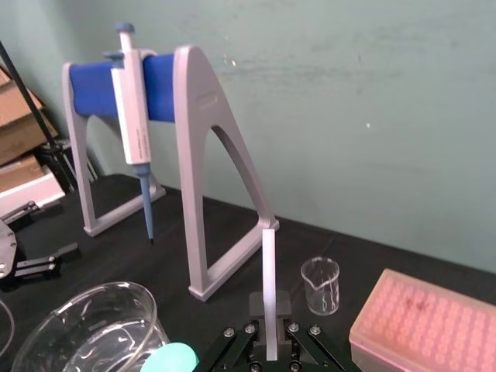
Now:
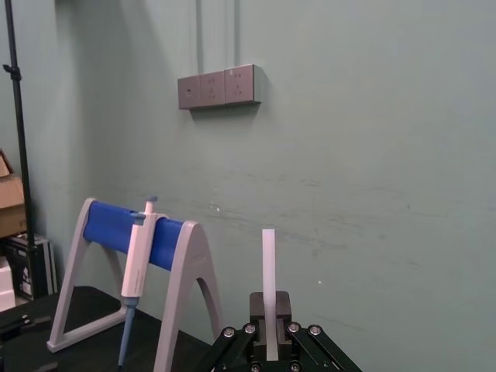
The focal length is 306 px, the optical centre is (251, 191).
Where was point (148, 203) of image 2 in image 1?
[122, 35]
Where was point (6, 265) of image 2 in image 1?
[49, 172]
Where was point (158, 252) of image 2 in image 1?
[156, 102]
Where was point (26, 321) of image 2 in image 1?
[34, 207]
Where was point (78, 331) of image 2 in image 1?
[111, 214]
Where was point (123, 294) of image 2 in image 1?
[128, 161]
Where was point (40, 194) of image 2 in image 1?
[50, 97]
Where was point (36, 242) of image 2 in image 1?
[65, 145]
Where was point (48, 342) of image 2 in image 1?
[84, 228]
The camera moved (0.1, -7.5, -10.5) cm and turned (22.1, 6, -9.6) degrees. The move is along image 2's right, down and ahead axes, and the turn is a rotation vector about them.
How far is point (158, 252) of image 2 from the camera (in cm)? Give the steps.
Match in image 1: (156, 102)
Lens distortion: small
Corrected for the turn = (156, 102) rotated by (-22.1, -6, 9.6) degrees = (131, 204)
Disparity in y = 204 − 252 = -48 px
Pixels from centre = 204 − 191 = 13 px
Depth = (focal length × move down − pixels from centre × move ahead) / disparity = (306 × (-7.5) − 13 × (-10.5)) / (-48) = (-2295 − (-136.5)) / (-48) = -2158.5 / (-48) = 45.0 cm
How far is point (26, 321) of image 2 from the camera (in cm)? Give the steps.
Match in image 1: (34, 207)
Lens distortion: small
Corrected for the turn = (34, 207) rotated by (-22.1, -6, 9.6) degrees = (-49, 293)
Disparity in x = -49 − 26 = -75 px
Pixels from centre = -49 − 251 = -300 px
Depth = (focal length × move right − pixels from centre × move ahead) / disparity = (306 × 0.1 − (-300) × (-10.5)) / (-75) = (30.6 − 3150) / (-75) = -3119.4 / (-75) = 41.6 cm
